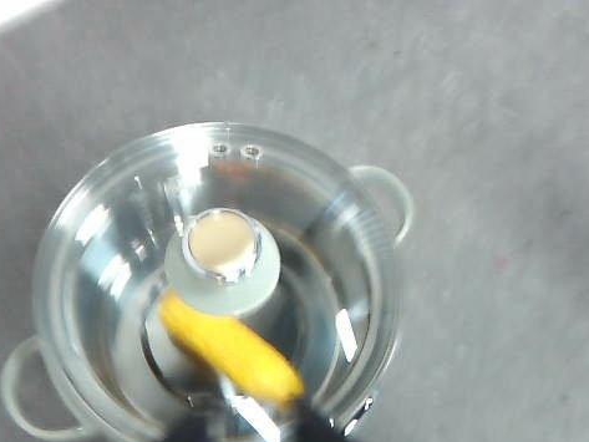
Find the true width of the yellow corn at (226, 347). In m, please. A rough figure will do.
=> 0.04 m
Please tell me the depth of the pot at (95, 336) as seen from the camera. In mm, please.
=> 394 mm
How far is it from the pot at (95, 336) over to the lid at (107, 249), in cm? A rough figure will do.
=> 6 cm
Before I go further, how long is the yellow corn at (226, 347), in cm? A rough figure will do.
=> 12 cm
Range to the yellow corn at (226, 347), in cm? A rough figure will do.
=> 41 cm
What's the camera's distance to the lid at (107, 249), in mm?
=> 406 mm
